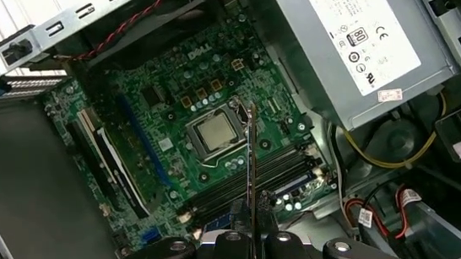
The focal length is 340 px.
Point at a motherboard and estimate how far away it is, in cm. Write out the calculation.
Position in the image: (153, 136)
Edge pixels: (87, 182), (291, 97)
Span in the image = √((291 − 87)² + (182 − 97)²) = 221 px
True span ≈ 24.2 cm
Depth = focal length × true span ÷ span in the image = 340 × 24.2 ÷ 221 = 37.2 cm
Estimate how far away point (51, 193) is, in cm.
31.4
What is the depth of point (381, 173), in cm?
36.3
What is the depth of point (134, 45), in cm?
25.0
